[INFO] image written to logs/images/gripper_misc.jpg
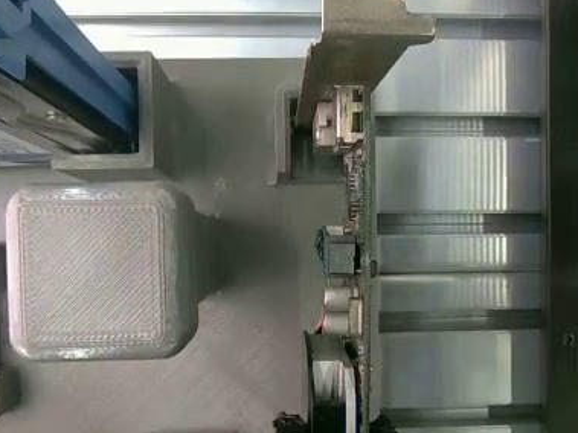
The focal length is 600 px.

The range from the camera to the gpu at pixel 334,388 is 14 centimetres.
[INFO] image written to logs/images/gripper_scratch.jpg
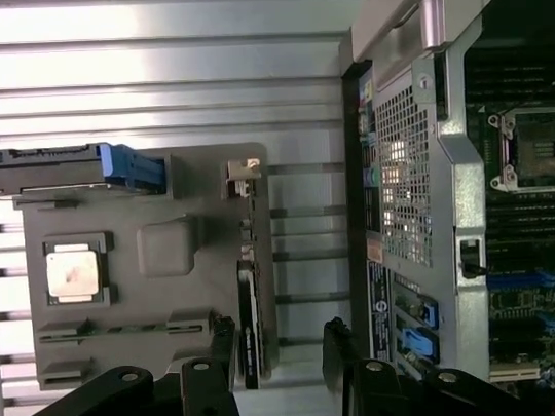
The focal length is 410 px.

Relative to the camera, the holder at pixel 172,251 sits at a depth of 22 centimetres.
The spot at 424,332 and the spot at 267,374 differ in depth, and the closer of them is the spot at 424,332.
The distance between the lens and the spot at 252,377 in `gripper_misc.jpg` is 24 centimetres.
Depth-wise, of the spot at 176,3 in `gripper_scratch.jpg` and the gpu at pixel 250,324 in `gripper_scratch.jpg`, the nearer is the gpu at pixel 250,324 in `gripper_scratch.jpg`.
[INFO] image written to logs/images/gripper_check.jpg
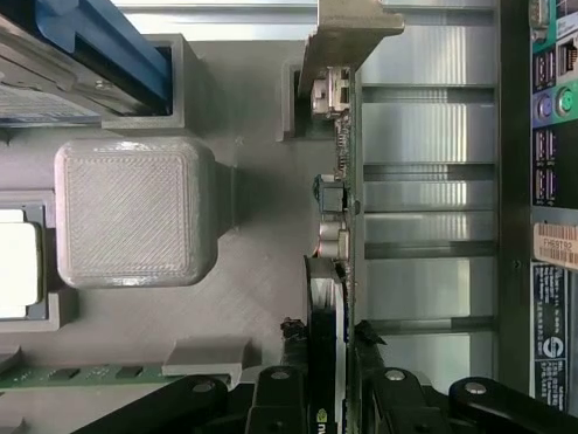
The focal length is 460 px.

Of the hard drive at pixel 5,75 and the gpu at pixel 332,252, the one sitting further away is the gpu.
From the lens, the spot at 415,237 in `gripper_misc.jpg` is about 25 centimetres away.
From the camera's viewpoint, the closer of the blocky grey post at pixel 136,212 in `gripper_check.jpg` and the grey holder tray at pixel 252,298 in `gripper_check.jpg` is the blocky grey post.
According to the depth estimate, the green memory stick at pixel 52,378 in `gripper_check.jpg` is 22 centimetres from the camera.
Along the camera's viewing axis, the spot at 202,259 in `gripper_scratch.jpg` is 36 centimetres out.
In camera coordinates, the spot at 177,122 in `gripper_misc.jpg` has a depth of 24 centimetres.
